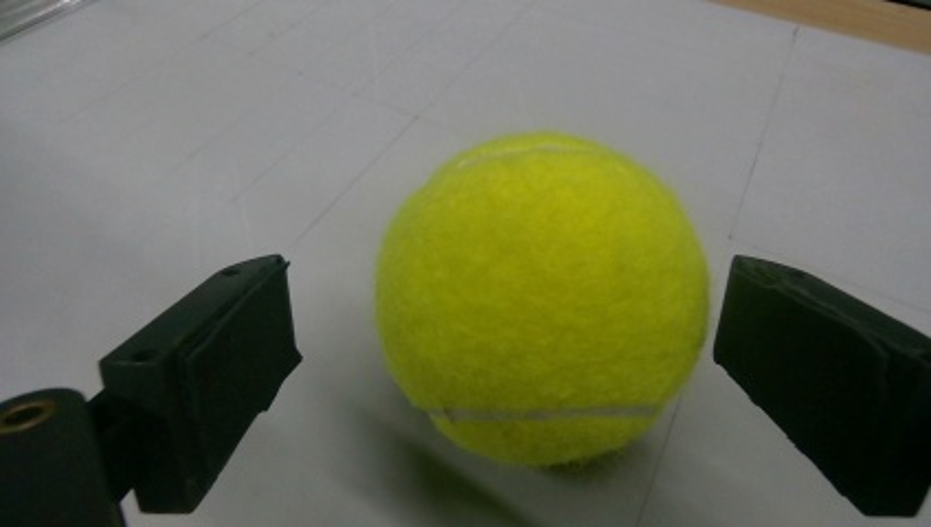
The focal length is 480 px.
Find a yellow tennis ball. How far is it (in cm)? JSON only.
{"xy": [541, 295], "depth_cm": 7.1}
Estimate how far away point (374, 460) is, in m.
0.114
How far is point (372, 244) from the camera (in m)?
0.151
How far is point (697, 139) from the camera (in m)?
0.181
